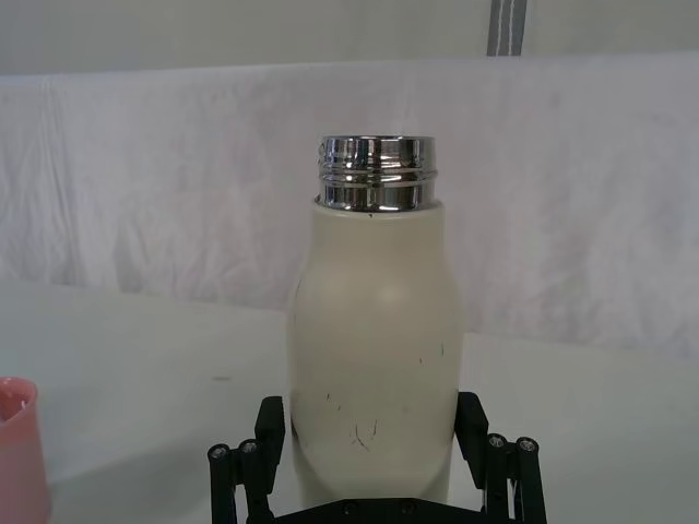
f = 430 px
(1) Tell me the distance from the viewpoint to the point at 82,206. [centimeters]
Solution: 66.7
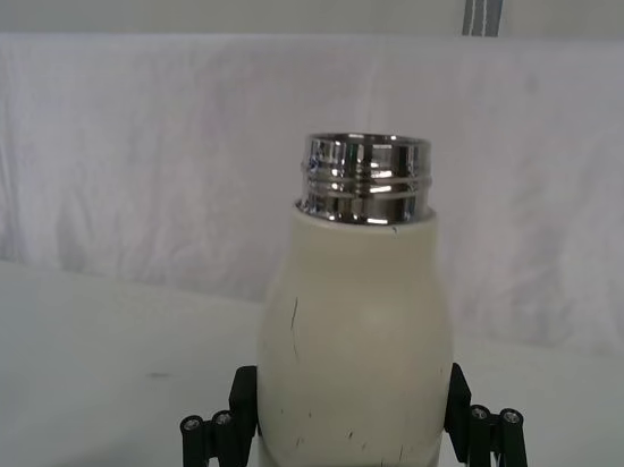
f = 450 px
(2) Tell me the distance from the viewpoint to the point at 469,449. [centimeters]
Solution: 14.4
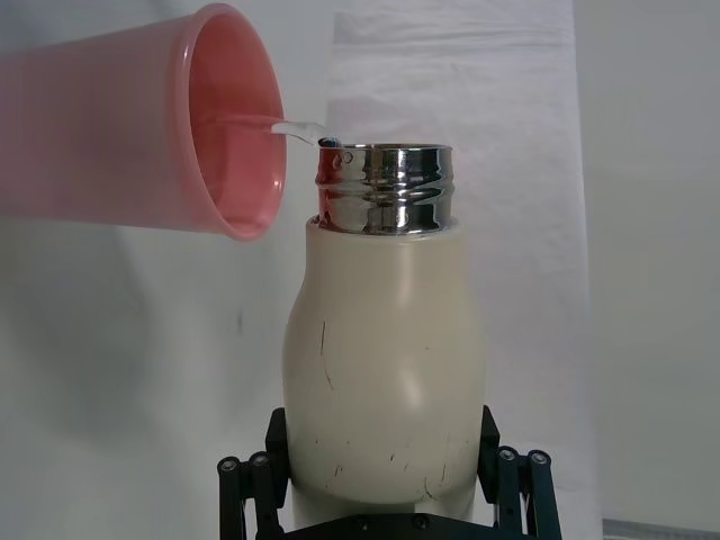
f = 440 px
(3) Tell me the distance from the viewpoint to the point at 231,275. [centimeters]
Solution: 30.0
